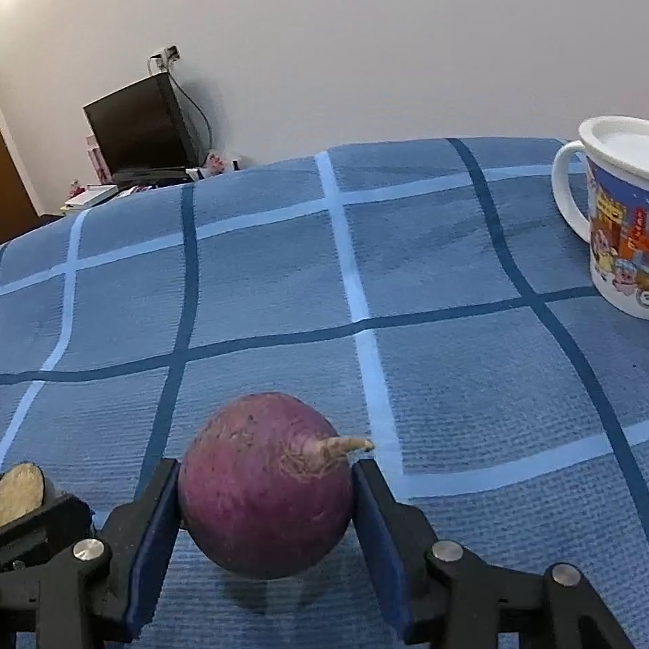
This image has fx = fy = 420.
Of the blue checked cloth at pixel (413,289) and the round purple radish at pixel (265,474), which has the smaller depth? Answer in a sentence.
Between the blue checked cloth at pixel (413,289) and the round purple radish at pixel (265,474), the lens is nearest to the round purple radish.

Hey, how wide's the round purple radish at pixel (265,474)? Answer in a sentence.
Side to side, the width of the round purple radish at pixel (265,474) is about 0.045 metres.

